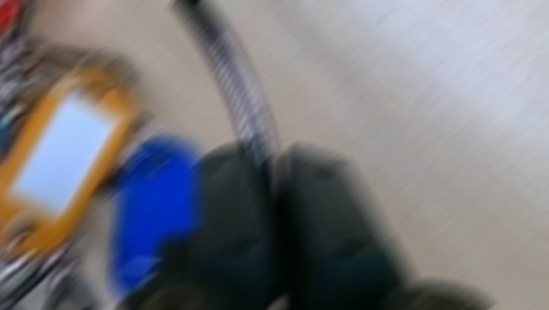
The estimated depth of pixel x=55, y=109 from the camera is 14.8 cm.
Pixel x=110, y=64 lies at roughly 16.9 cm from the camera.
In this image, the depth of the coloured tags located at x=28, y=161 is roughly 14.7 cm.
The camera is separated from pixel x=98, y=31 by 17.2 cm.
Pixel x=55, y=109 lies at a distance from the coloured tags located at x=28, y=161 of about 1.3 cm.
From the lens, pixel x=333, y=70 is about 18.7 cm away.
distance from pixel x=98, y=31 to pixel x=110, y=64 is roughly 1.1 cm
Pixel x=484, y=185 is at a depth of 20.0 cm.
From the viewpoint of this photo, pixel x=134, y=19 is 17.3 cm away.
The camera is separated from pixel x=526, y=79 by 19.8 cm.
